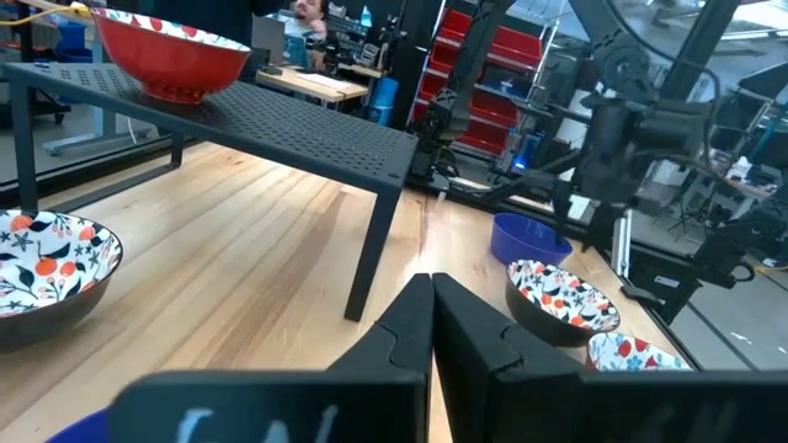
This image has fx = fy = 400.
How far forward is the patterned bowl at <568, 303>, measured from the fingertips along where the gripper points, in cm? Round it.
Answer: roughly 29 cm
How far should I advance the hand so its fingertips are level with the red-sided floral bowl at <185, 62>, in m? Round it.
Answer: roughly 0.24 m
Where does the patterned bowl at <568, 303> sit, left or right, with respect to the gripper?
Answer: right
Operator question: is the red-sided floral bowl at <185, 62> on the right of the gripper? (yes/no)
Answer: no
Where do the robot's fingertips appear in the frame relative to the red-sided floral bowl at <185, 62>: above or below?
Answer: below
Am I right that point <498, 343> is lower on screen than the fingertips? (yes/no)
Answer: yes
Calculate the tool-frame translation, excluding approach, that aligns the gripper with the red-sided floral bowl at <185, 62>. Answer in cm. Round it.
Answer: left by 18 cm; up by 7 cm
